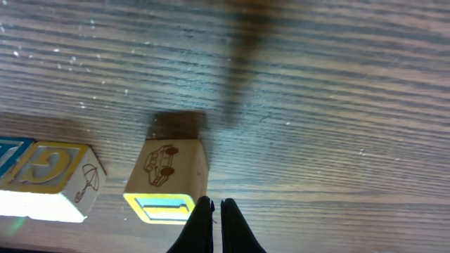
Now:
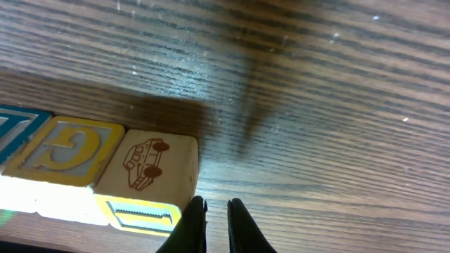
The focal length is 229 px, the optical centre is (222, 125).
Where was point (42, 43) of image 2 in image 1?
[15, 93]
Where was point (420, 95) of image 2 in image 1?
[288, 105]
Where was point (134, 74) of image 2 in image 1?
[83, 108]
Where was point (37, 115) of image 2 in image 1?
[23, 142]
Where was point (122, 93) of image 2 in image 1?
[79, 121]
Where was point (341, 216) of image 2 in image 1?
[282, 203]
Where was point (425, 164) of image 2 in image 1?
[322, 155]
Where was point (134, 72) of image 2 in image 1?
[83, 107]
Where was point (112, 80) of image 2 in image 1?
[70, 113]
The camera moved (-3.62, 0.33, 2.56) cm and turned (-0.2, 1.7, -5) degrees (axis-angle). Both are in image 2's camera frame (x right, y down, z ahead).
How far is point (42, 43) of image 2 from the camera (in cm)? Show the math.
Same point in image 1: (15, 93)
Lens distortion: small
With the camera's turn undone = (15, 93) rotated by (0.2, -1.7, 5) degrees = (6, 73)
Disparity in x = 6 - 42 = -36 px
Pixels from centre = 6 - 222 = -216 px
Depth = (focal length * move right - pixels from centre * move ahead) / disparity = (229 * (-3.62) - (-216) * 2.56) / (-36) = (-828.98 - (-552.96)) / (-36) = -276.02 / (-36) = 7.7 cm
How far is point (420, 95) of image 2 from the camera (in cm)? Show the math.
Same point in image 1: (288, 105)
Lens distortion: small
With the camera's turn undone = (288, 105) rotated by (0.2, -1.7, 5) degrees = (282, 110)
Disparity in x = 282 - 420 = -138 px
Pixels from centre = 282 - 222 = 60 px
Depth = (focal length * move right - pixels from centre * move ahead) / disparity = (229 * (-3.62) - 60 * 2.56) / (-138) = (-828.98 - 153.6) / (-138) = -982.58 / (-138) = 7.1 cm
